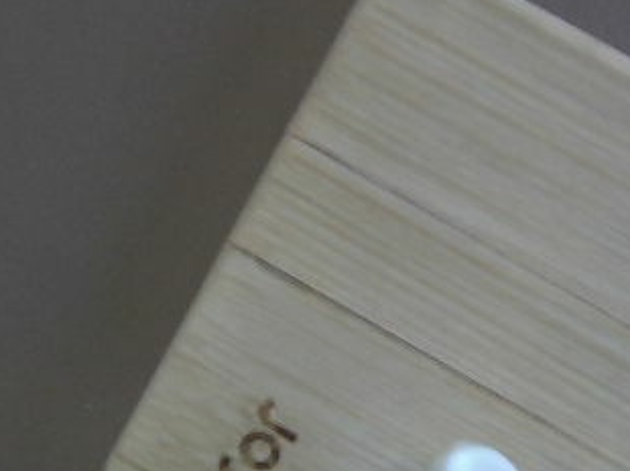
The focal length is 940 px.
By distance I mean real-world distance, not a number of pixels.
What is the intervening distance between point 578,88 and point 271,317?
68mm

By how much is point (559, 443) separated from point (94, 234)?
0.099 metres

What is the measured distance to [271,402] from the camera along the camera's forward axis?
0.173 metres

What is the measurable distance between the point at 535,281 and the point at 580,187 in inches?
0.72

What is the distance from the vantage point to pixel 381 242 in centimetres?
16.7

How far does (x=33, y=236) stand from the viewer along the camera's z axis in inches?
7.71

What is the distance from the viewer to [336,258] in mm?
169

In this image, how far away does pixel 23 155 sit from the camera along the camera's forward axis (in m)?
0.195

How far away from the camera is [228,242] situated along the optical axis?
0.172m

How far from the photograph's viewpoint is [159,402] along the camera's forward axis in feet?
0.579

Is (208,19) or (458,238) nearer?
(458,238)

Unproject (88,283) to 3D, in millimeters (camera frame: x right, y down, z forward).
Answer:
(-45, 10, 194)

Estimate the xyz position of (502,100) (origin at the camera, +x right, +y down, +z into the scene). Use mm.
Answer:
(33, -24, 163)

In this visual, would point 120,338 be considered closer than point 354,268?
No

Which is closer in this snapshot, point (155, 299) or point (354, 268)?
point (354, 268)

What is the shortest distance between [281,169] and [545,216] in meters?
0.048

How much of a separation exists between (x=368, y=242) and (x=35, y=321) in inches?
2.89

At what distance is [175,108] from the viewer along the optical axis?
0.620 ft

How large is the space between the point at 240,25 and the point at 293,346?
0.064 m

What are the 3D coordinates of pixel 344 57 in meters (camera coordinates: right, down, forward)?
(0.005, -0.032, 0.167)

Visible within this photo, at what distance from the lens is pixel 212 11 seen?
0.612 ft
